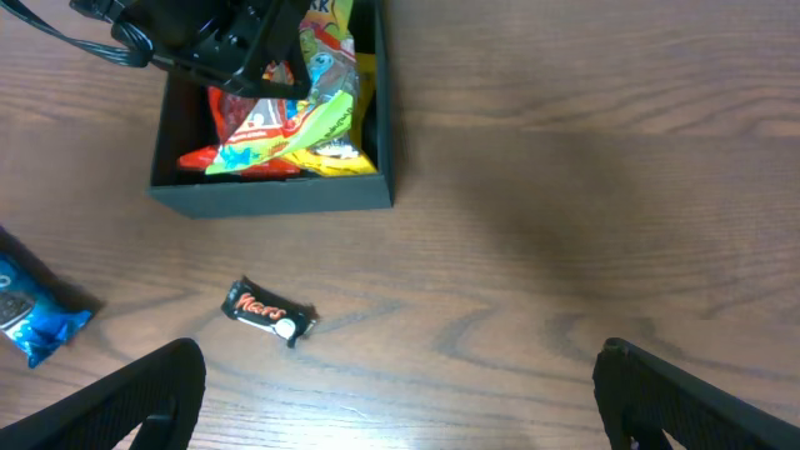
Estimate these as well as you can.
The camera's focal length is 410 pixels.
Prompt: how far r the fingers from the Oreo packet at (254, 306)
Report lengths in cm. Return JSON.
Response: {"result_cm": 29}

